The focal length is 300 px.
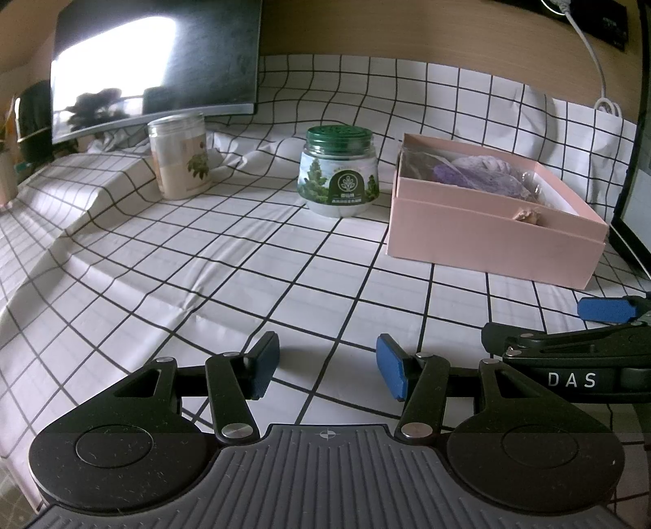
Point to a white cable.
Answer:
[594,61]

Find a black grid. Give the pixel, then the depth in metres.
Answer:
[252,261], 0.243 metres

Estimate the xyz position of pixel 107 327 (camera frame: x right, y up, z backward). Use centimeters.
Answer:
(-15.7, -4.0, -17.6)

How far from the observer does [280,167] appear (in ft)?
1.352

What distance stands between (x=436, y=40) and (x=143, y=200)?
18.74 inches

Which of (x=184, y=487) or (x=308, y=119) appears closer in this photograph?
(x=184, y=487)

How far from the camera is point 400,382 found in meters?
0.101

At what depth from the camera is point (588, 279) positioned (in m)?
0.206

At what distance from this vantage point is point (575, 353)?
0.085m

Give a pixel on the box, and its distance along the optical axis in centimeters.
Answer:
[492, 232], 21.2 centimeters

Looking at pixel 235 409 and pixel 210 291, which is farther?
pixel 210 291

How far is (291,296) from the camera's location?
0.691 ft

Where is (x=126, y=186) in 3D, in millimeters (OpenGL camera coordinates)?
(-271, 115, -338)

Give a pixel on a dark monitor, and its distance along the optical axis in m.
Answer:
(155,69), 0.374 m

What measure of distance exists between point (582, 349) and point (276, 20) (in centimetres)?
59.2

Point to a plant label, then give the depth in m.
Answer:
(181, 161), 0.322 m

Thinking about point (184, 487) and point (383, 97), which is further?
point (383, 97)

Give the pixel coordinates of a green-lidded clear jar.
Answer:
[340, 171]

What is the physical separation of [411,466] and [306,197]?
0.272 m

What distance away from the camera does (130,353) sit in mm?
161

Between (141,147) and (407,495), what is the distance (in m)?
0.650

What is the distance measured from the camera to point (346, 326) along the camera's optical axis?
0.618 ft

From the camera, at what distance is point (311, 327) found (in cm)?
18.7
